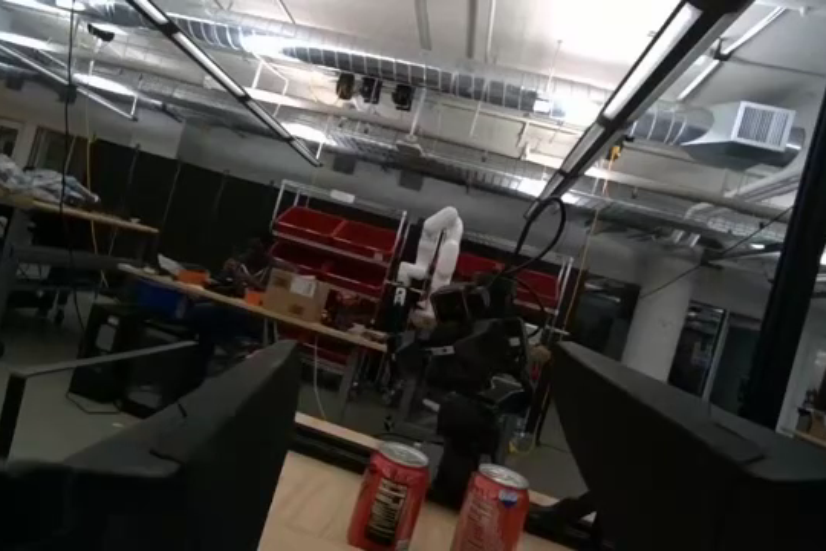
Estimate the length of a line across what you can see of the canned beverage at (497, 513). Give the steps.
True size ≈ 6.5 cm
Opposite edges: (464, 504), (524, 521)
Size in pixels = √((524 - 464)² + (521 - 504)²) = 62 px
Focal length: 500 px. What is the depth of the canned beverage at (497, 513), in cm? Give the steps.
Depth = focal length × true size / size in pixels = 500 × 6.5 / 62 = 52.4 cm
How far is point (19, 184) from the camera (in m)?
2.225
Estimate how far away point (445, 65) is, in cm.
241.2
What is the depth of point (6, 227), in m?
2.267
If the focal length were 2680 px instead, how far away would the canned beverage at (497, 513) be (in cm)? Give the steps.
Depth = focal length × true size / size in pixels = 2680 × 6.5 / 62 = 281.0 cm
